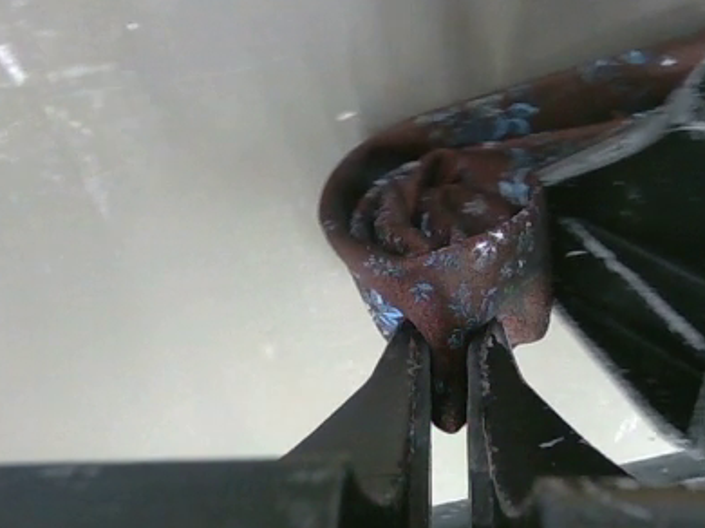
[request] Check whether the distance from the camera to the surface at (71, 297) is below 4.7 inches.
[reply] nope
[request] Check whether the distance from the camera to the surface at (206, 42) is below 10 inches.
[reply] yep
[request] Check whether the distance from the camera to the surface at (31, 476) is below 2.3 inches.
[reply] yep
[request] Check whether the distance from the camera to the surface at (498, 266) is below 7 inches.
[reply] yep
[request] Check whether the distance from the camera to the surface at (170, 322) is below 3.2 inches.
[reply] nope
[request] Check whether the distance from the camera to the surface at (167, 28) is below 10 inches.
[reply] yep
